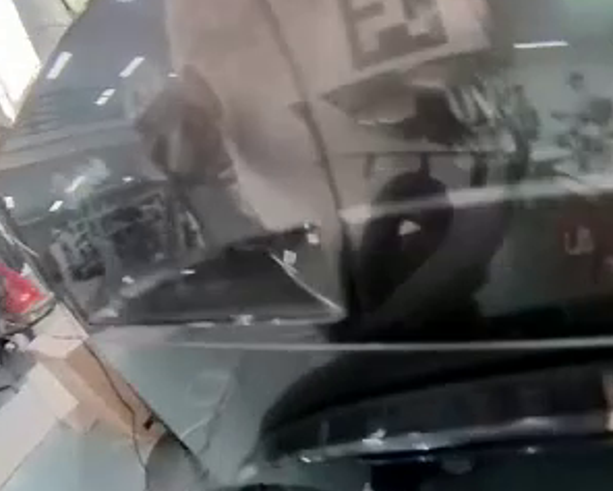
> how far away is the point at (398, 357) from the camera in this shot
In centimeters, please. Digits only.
9.9
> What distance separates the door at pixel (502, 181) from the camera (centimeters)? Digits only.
6.7
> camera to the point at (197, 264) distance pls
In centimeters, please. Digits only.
11.0
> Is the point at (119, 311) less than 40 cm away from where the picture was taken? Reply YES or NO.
YES
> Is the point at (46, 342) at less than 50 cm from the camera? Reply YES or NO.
NO
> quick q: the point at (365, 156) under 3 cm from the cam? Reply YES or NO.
NO
